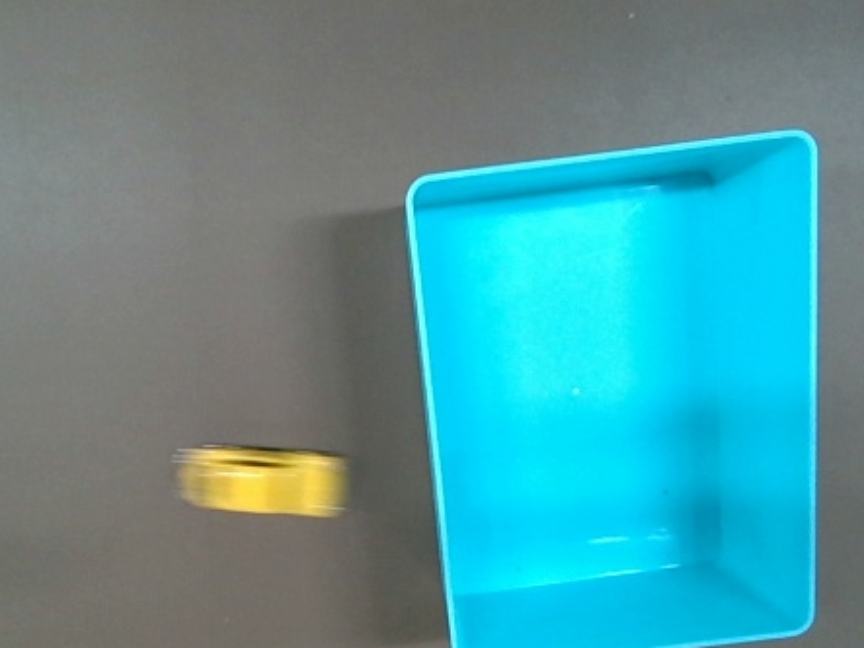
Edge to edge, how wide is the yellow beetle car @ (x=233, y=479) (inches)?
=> The width of the yellow beetle car @ (x=233, y=479) is 1.9 inches.
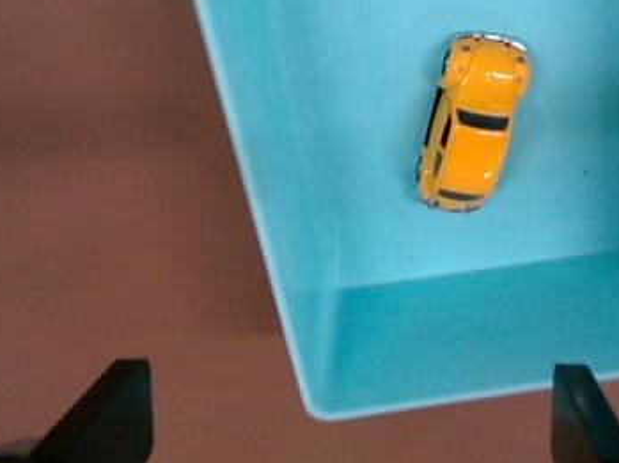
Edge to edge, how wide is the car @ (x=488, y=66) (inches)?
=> The width of the car @ (x=488, y=66) is 1.9 inches.
